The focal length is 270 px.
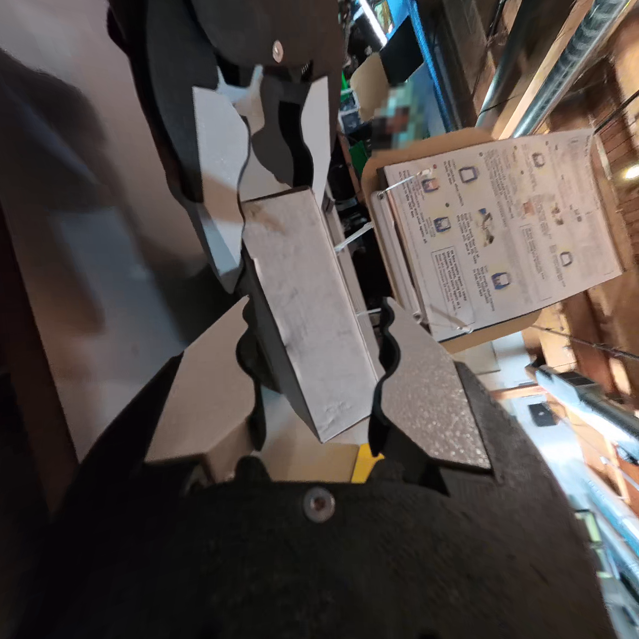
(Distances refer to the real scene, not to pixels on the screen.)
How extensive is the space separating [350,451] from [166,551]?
0.385m

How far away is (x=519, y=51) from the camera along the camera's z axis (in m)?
2.777

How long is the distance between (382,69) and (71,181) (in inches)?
89.37

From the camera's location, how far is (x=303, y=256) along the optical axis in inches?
6.37

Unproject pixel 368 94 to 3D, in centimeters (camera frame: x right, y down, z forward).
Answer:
(33.1, -152.0, 180.8)

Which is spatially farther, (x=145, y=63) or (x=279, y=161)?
(x=279, y=161)

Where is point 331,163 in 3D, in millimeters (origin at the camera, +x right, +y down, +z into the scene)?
(86, -1108, 1905)

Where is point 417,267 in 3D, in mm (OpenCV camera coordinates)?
(151, -81, 413)

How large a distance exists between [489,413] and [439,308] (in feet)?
1.234

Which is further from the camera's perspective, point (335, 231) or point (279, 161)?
point (335, 231)

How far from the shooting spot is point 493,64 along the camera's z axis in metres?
4.520

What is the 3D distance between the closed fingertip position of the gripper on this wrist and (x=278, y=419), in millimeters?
150

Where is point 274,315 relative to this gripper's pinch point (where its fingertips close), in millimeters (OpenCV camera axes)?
(-26, 12, 4)

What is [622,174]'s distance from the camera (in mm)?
3158

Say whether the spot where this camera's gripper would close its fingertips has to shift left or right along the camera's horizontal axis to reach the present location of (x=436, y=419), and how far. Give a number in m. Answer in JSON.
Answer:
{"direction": "right", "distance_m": 0.031}

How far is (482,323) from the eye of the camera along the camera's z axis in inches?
16.71

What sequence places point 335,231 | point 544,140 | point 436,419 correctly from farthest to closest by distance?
point 335,231, point 544,140, point 436,419

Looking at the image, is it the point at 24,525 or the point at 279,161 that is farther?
the point at 279,161

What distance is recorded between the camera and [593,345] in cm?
393.8

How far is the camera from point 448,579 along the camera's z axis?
4.1cm

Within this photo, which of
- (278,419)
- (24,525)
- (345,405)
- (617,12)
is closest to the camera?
(24,525)

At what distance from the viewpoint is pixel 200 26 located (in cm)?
8.9

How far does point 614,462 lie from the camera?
14.284ft

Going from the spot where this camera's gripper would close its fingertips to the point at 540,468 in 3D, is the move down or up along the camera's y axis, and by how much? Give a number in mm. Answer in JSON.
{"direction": "down", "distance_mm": 48}

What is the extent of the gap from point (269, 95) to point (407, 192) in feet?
1.038

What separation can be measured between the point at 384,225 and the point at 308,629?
42.3 centimetres
